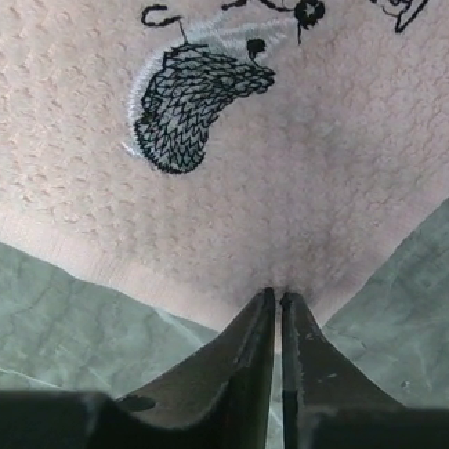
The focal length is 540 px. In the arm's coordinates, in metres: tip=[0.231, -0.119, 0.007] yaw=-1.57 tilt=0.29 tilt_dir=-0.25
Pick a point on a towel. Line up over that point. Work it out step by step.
Towel: pixel (199, 104)
Spot straight below the gripper: (276, 298)
Offset right in the image: about -0.015 m
Offset up in the image: about 0.058 m
Image right, in the arm's axes = (cos(yaw), sin(yaw)) = (cos(-1.57), sin(-1.57)) = (0.001, -1.000)
Image up, in the arm's axes = (-sin(yaw), cos(yaw)) = (1.000, 0.001)
Move = offset right * image right + offset up * image up = -0.015 * (0.001, -1.000) + 0.058 * (1.000, 0.001) = (0.058, 0.015) m
Target = tip + move = (0.231, -0.119) + (0.058, 0.015) = (0.289, -0.104) m
Distance to move = sqrt(0.058^2 + 0.015^2) = 0.060 m
Lined up before the move (within 0.02 m)? 0.060 >= 0.02, so no
